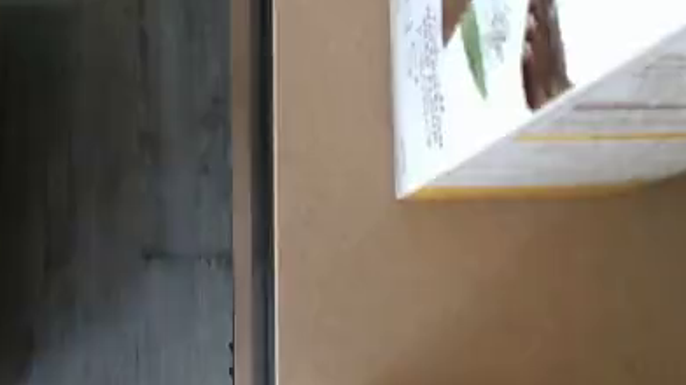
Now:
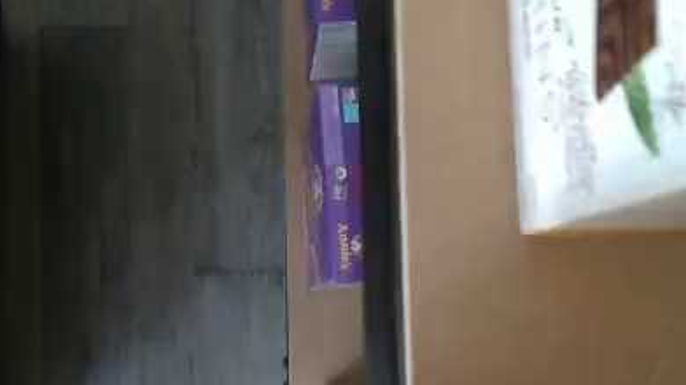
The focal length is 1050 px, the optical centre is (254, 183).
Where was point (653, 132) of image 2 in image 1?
[482, 72]
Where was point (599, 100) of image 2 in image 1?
[445, 44]
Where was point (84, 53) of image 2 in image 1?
[30, 33]
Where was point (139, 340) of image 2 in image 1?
[83, 326]
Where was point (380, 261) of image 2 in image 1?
[262, 230]
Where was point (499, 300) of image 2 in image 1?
[373, 268]
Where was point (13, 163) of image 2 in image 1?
out of view
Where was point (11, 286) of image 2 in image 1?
out of view
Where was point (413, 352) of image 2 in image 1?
[282, 323]
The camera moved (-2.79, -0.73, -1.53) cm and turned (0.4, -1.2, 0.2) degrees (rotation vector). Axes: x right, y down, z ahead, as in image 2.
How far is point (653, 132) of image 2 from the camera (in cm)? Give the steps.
Match in image 1: (482, 72)
Lens distortion: small
Corrected for the turn = (482, 72) rotated by (-0.4, 1.2, -0.2) degrees = (505, 78)
Parallax in x = 505 - 653 = -148 px
Pixels from centre = 505 - 254 = 251 px
Depth = (focal length * move right - pixels from centre * move ahead) / parallax = (1050 * (-2.79) - 251 * (-1.53)) / (-148) = (-2929.5 - (-384.03)) / (-148) = -2545.47 / (-148) = 17.2 cm
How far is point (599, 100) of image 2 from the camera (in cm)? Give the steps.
Match in image 1: (445, 44)
Lens distortion: small
Corrected for the turn = (445, 44) rotated by (-0.4, 1.2, -0.2) degrees = (467, 50)
Parallax in x = 467 - 599 = -132 px
Pixels from centre = 467 - 254 = 213 px
Depth = (focal length * move right - pixels from centre * move ahead) / parallax = (1050 * (-2.79) - 213 * (-1.53)) / (-132) = (-2929.5 - (-325.89)) / (-132) = -2603.61 / (-132) = 19.7 cm
